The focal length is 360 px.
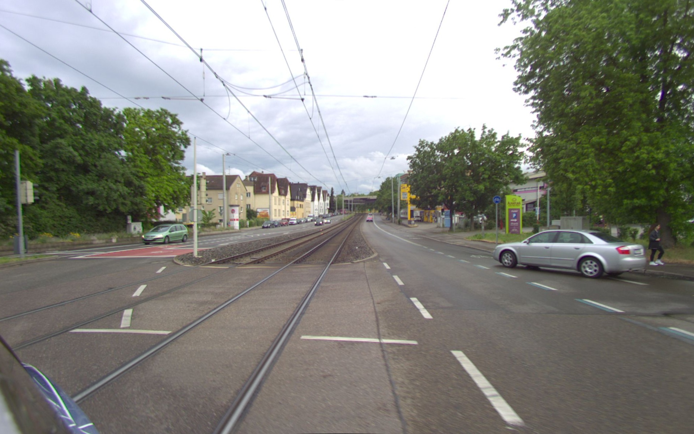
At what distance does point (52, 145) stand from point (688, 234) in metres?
38.8

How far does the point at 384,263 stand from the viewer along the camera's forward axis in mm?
12576

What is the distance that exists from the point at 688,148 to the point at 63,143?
37.1 metres

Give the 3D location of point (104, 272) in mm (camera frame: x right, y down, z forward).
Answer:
(-6729, 1570, 10247)

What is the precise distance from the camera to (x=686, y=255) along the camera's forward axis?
1356 centimetres

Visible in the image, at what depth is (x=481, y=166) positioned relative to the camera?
38053 millimetres

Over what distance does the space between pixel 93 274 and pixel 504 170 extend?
37729 millimetres

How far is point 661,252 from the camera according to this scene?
31.8 ft

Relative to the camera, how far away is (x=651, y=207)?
15.0 meters

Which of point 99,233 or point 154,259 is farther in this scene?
point 99,233

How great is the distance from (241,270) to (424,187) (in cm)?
3511

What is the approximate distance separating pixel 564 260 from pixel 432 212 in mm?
68125

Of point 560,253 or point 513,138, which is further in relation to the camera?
point 513,138

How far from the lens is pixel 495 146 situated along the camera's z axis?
4193cm

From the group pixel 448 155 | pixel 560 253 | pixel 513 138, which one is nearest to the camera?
pixel 560 253

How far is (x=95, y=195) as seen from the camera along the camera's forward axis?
3053 centimetres

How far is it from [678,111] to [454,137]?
1165 inches

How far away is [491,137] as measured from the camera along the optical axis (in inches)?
1534

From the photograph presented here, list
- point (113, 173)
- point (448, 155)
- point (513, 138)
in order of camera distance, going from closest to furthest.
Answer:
1. point (113, 173)
2. point (513, 138)
3. point (448, 155)

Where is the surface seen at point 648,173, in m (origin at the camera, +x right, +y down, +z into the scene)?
(12.02, -1.60, 14.10)

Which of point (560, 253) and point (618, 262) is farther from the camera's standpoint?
point (560, 253)

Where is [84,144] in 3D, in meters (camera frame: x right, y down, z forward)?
(-23.05, -6.20, 32.29)

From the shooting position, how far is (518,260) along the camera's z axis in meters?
12.3
